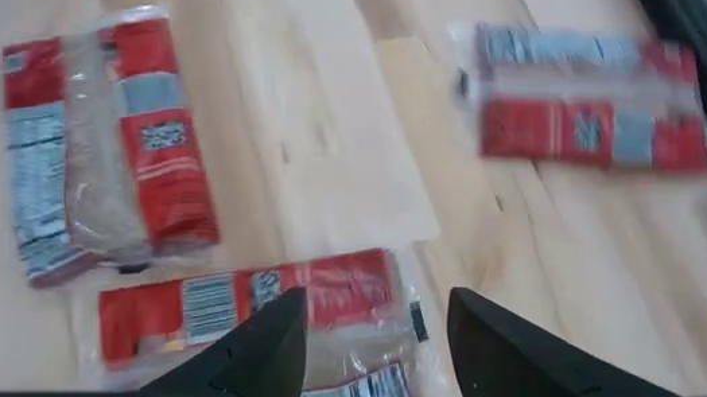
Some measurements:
the popcorn bag at (x=120, y=170) left/right of gripper: Left
gripper advance to level with the popcorn bag at (x=120, y=170): 5.8 inches
